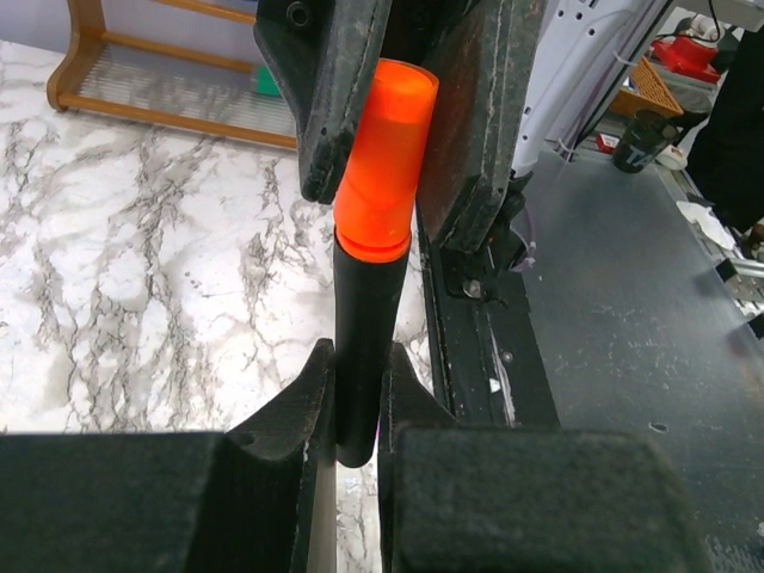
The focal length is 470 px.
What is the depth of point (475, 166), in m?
0.075
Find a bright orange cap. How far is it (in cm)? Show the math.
Position in the image: (377, 188)
Endpoints: (366, 260), (401, 62)
Size in the image = √((401 − 366)² + (260 − 62)²) = 201 px
Real size ≈ 3.6 cm
Distance from the camera = focal length × real size / size in the image = 470 × 3.6 / 201 = 8.4 cm
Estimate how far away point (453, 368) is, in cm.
52.6
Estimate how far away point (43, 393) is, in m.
0.400
